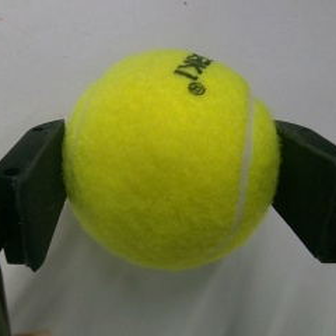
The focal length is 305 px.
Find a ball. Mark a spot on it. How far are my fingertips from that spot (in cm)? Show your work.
Where the fingertips would meet: at (160, 154), depth: about 10.8 cm
Ball: at (168, 157), depth: about 6.1 cm
Ahead = object depth - fingertip depth = 6.1 - 10.8 = -4.7 cm
Right of the fingertips: about 0.0 cm
Down from the fingertips: about 0.3 cm
Straight-line distance = sqrt(ahead^2 + right^2 + down^2) = sqrt((-4.7)^2 + 0.0^2 + 0.3^2) = 4.7 cm
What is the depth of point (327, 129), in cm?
16.9
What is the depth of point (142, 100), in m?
0.064
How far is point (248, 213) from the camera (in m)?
0.072
